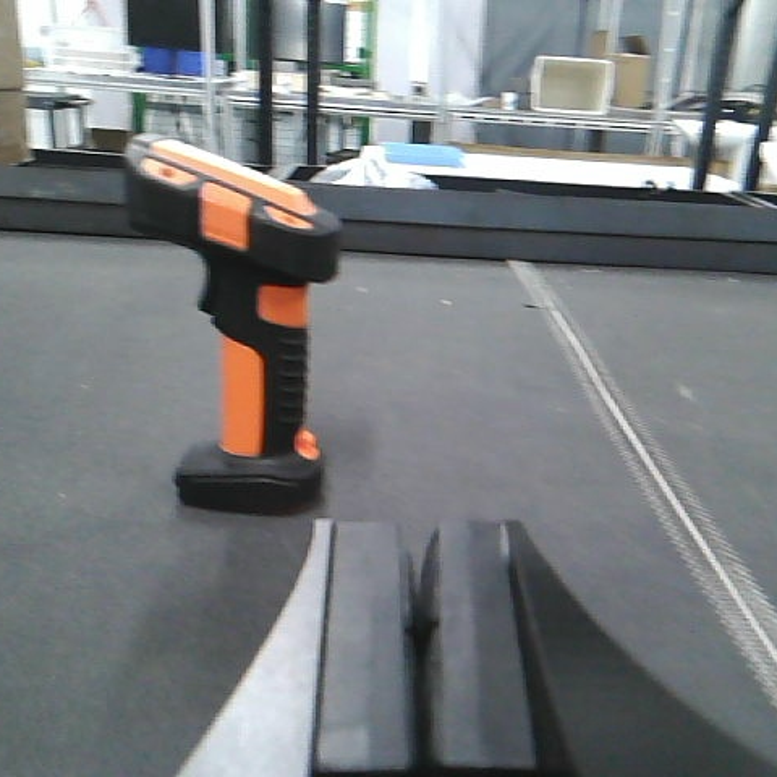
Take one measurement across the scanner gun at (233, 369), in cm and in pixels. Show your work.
Real size ≈ 18.0 cm
Edges: (233, 162), (233, 510)
Size in the image = 510 - 162 = 348 px
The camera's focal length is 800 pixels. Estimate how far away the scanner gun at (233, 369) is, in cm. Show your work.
Distance = focal length × real size / size in the image = 800 × 18.0 / 348 = 41.4 cm
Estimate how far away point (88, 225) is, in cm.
101.0
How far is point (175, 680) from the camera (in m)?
0.313
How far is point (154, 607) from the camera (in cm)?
35.1
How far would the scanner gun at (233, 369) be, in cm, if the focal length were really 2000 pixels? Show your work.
Distance = focal length × real size / size in the image = 2000 × 18.0 / 348 = 103.4 cm
